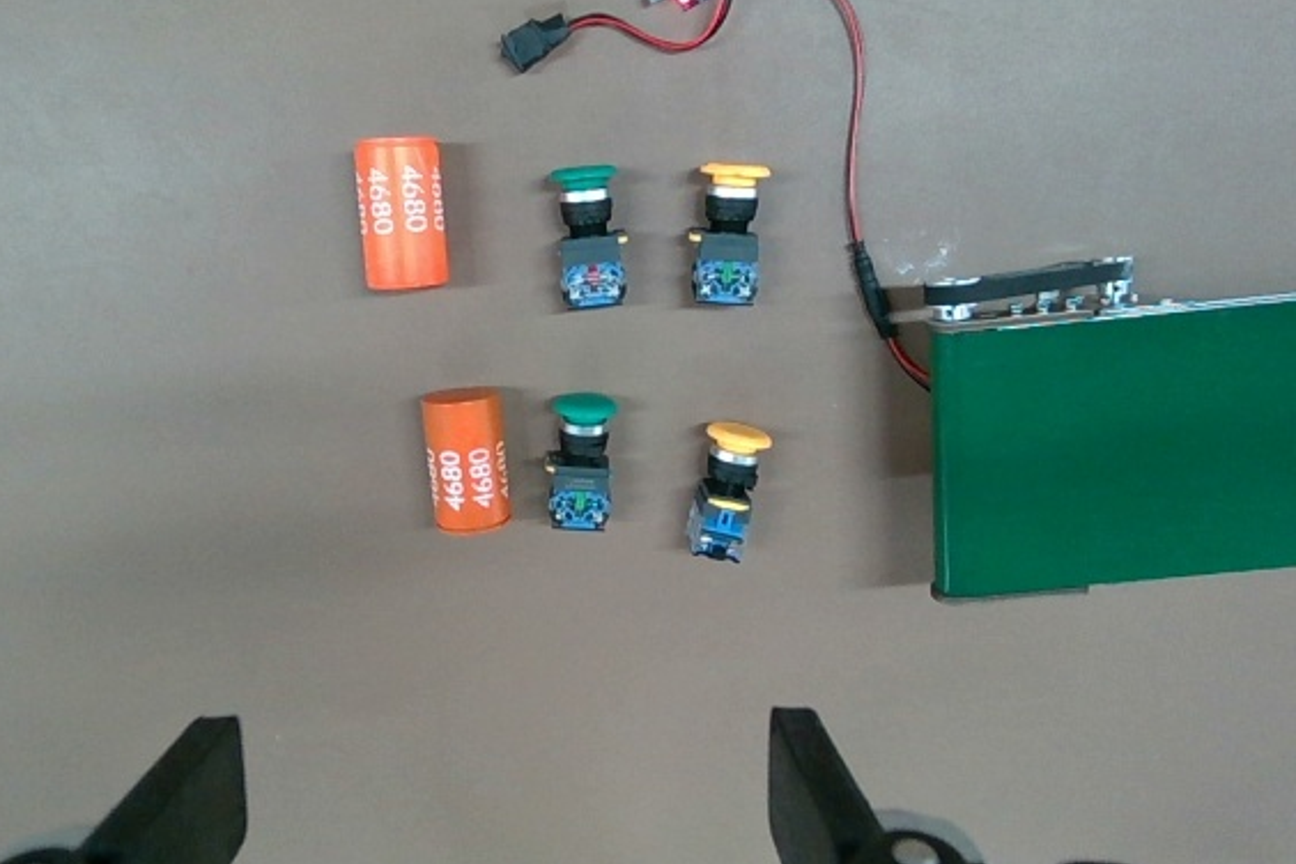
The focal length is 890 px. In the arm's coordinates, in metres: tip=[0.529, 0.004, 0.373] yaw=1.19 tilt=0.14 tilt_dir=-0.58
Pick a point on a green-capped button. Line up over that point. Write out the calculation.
Green-capped button: at (584, 410)
Where the gripper would land: (568, 358)
Gap right in the image ≈ 0.010 m
Gap up in the image ≈ -0.024 m
Image right, in the arm's axes = (cos(yaw), sin(yaw)) = (cos(1.19), sin(1.19)) = (0.372, 0.928)
Image up, in the arm's axes = (-sin(yaw), cos(yaw)) = (-0.928, 0.372)
Move = gap right × image right + gap up × image up = 0.010 × (0.372, 0.928) + (-0.024) × (-0.928, 0.372) = (0.026, 0.000) m
New position = tip + move = (0.529, 0.004) + (0.026, 0.000) = (0.555, 0.004) m
Distance to move = √(0.026² + 0.000²) = 0.026 m
Lined up before moving (within 0.02 m)? 0.026 ≥ 0.02, so no
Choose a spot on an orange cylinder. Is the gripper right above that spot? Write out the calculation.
Orange cylinder: at (400, 180)
Where the gripper would land: (568, 358)
Gap right in the image ≈ -0.086 m
Gap up in the image ≈ 0.107 m
Image right, in the arm's axes = (cos(yaw), sin(yaw)) = (cos(1.19), sin(1.19)) = (0.372, 0.928)
Image up, in the arm's axes = (-sin(yaw), cos(yaw)) = (-0.928, 0.372)
Move = gap right × image right + gap up × image up = -0.086 × (0.372, 0.928) + 0.107 × (-0.928, 0.372) = (-0.131, -0.040) m
New position = tip + move = (0.529, 0.004) + (-0.131, -0.040) = (0.398, -0.036) m
Distance to move = √((-0.131)² + (-0.040)²) = 0.137 m
Lined up (within 0.02 m)? 0.137 ≥ 0.02, so no
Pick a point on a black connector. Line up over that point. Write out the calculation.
Black connector: at (527, 42)
Where the gripper would land: (568, 358)
Gap right in the image ≈ -0.019 m
Gap up in the image ≈ 0.180 m
Image right, in the arm's axes = (cos(yaw), sin(yaw)) = (cos(1.19), sin(1.19)) = (0.372, 0.928)
Image up, in the arm's axes = (-sin(yaw), cos(yaw)) = (-0.928, 0.372)
Move = gap right × image right + gap up × image up = -0.019 × (0.372, 0.928) + 0.180 × (-0.928, 0.372) = (-0.174, 0.049) m
New position = tip + move = (0.529, 0.004) + (-0.174, 0.049) = (0.355, 0.053) m
Distance to move = √((-0.174)² + 0.049²) = 0.181 m
Lined up before moving (within 0.02 m)? 0.181 ≥ 0.02, so no
